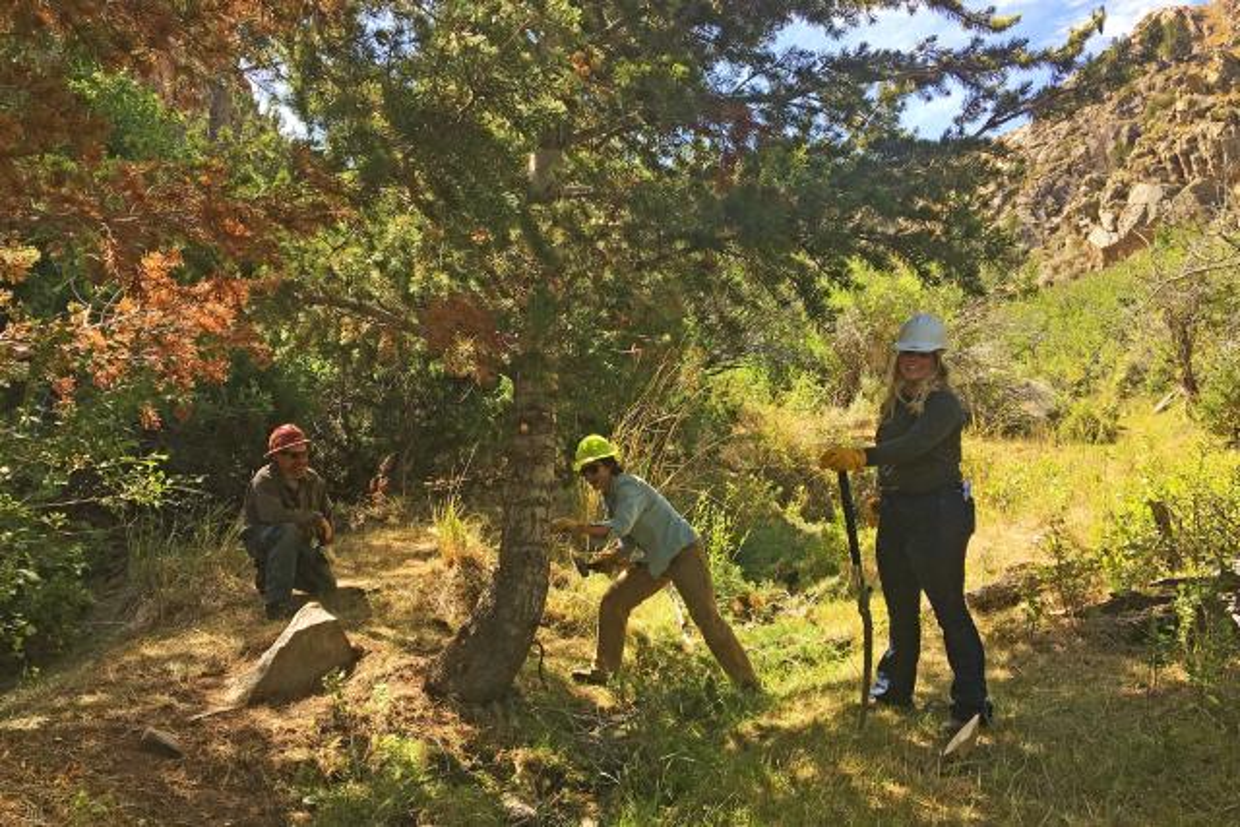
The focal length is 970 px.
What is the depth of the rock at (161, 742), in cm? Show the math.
Endpoints: (139, 736), (184, 751)
True size ≈ 20.3 cm
Size in pixels = √((184 − 139)² + (751 − 736)²) = 47 px
Depth = focal length × true size / size in pixels = 970 × 20.3 / 47 = 419.0 cm
